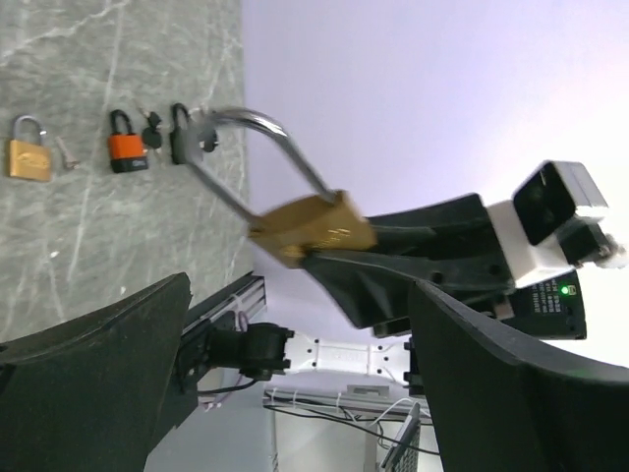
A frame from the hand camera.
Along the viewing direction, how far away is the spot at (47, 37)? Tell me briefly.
Around 0.361 m.

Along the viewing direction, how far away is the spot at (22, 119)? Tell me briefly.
Around 0.336 m.

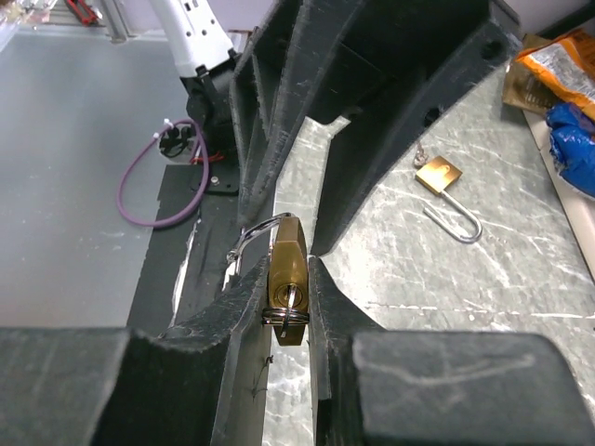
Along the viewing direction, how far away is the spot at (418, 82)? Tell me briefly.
Around 0.153 m.

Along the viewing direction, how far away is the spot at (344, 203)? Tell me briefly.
Around 0.168 m.

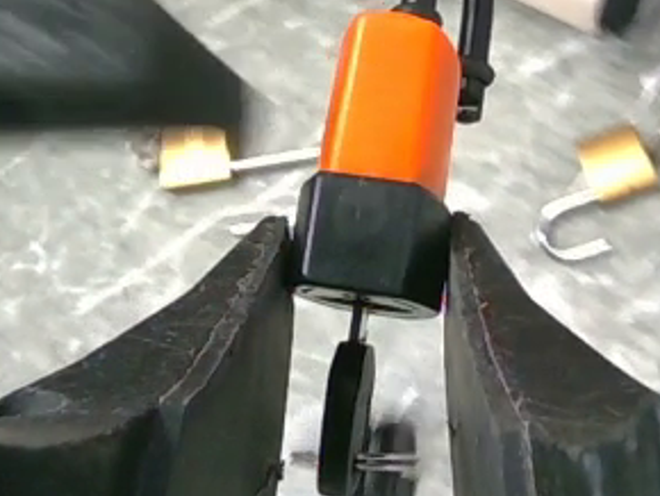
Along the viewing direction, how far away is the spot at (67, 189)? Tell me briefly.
Around 0.592 m.

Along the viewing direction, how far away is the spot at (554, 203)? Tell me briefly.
Around 0.454 m.

